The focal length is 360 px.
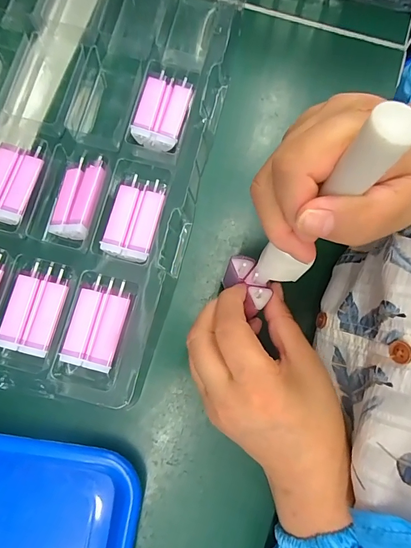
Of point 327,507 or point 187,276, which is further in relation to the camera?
point 187,276

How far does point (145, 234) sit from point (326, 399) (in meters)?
0.178

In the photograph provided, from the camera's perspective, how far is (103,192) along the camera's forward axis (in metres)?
0.297

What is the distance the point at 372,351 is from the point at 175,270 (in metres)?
0.158

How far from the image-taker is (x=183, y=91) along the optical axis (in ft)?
1.088

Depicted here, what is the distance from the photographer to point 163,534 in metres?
0.258

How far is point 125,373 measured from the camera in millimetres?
262

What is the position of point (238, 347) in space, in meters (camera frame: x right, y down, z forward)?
(0.018, 0.042, 0.205)

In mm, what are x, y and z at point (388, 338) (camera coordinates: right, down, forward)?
(101, 36, 206)

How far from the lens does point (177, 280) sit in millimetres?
302

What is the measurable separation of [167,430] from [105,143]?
0.820 feet

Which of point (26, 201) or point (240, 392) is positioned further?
point (26, 201)

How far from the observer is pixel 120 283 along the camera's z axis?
27.9 cm

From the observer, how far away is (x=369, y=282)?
9.69 inches

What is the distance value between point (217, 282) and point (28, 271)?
0.497 ft

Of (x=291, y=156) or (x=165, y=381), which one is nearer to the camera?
(x=291, y=156)

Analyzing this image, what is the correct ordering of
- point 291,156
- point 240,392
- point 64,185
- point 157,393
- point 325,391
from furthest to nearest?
point 64,185, point 157,393, point 325,391, point 240,392, point 291,156

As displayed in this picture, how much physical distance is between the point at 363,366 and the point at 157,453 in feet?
0.532

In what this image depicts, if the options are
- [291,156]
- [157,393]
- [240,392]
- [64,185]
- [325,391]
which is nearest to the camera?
[291,156]

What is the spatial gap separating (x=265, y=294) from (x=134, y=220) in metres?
0.126

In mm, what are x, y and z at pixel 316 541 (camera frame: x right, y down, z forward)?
(67, 161, 213)

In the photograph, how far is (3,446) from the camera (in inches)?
9.33

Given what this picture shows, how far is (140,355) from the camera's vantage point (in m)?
0.264
